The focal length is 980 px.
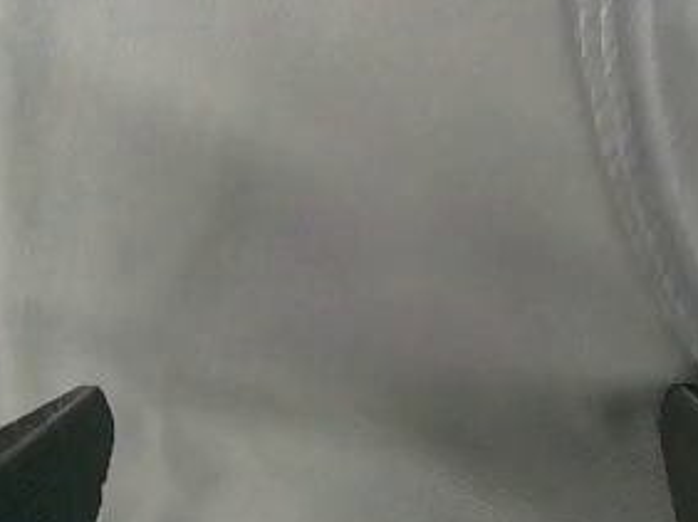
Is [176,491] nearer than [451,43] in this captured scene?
No

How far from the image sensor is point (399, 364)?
158 millimetres

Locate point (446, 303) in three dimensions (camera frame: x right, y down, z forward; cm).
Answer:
(1.5, 0.7, 15.2)

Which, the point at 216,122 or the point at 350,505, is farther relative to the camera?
the point at 350,505

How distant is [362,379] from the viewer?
162mm

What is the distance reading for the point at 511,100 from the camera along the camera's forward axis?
0.138 m

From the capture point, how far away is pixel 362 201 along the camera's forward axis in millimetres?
151

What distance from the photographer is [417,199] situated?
0.148 metres

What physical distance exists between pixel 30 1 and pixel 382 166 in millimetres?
63

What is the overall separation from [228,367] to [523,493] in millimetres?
55

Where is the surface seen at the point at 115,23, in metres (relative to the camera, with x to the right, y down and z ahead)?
(-0.036, -0.037, 0.153)

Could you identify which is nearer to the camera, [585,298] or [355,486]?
[585,298]

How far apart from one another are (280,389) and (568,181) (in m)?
0.062

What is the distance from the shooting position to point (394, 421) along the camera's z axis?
16.4 centimetres

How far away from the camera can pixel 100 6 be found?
153 millimetres

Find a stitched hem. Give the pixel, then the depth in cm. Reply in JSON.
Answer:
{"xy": [617, 152], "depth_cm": 13.5}

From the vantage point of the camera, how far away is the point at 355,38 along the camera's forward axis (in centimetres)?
14.1

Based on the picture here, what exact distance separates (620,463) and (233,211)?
0.244ft

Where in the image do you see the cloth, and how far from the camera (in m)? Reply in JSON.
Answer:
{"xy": [246, 174], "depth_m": 0.156}
